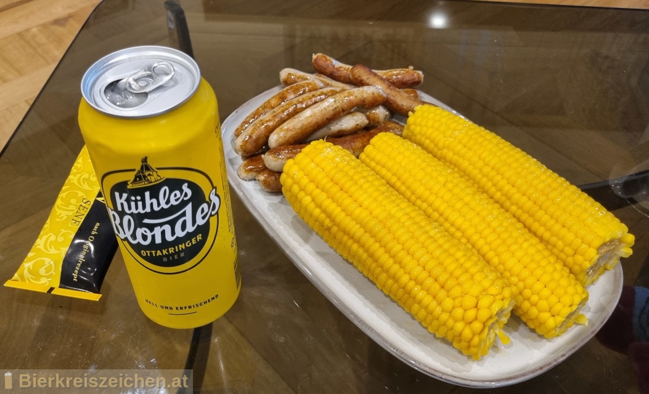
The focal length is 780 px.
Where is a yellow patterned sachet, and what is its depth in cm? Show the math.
Location: (72, 241)
Edges: (55, 293), (85, 148)
Apparent span = √((85 − 55)² + (293 − 148)²) = 148 px
Actual span ≈ 9.1 cm
Distance from the camera = focal length × actual span ÷ apparent span = 780 × 9.1 ÷ 148 = 48.0 cm
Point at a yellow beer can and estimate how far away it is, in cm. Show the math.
Location: (164, 182)
Edges: (131, 48), (197, 326)
Apparent span = √((197 − 131)² + (326 − 48)²) = 286 px
Actual span ≈ 13.6 cm
Distance from the camera = focal length × actual span ÷ apparent span = 780 × 13.6 ÷ 286 = 37.1 cm
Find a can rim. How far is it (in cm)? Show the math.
Location: (121, 57)
Edges: (82, 83), (200, 69)
Apparent span = √((200 − 82)² + (83 − 69)²) = 119 px
Actual span ≈ 5.7 cm
Distance from the camera = focal length × actual span ÷ apparent span = 780 × 5.7 ÷ 119 = 37.4 cm
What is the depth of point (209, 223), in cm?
39.6
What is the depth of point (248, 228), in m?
0.52
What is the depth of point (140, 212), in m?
0.37
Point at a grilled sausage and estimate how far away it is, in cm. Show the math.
Location: (344, 142)
Edges: (264, 161), (402, 127)
Apparent span = √((402 − 264)² + (161 − 127)²) = 142 px
Actual span ≈ 9.6 cm
Distance from the camera = focal length × actual span ÷ apparent span = 780 × 9.6 ÷ 142 = 52.7 cm
